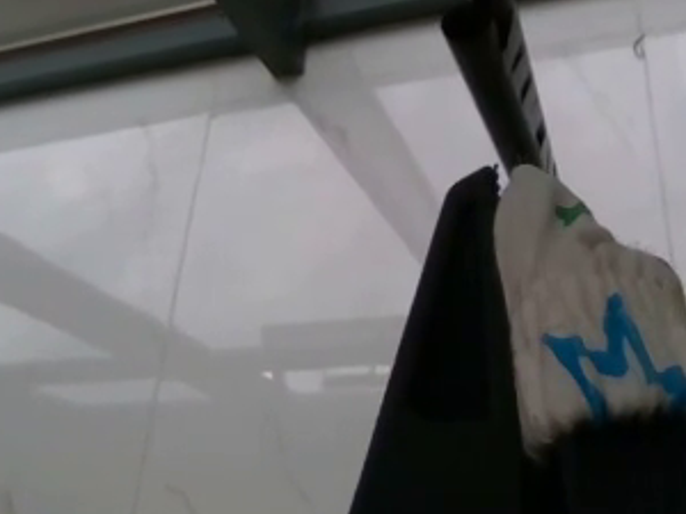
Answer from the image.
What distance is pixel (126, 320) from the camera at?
128.6 centimeters
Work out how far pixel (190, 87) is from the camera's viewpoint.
141.7 centimeters
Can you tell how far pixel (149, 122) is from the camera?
142.2 centimeters
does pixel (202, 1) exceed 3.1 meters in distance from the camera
nope
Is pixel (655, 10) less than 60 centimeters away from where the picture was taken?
nope
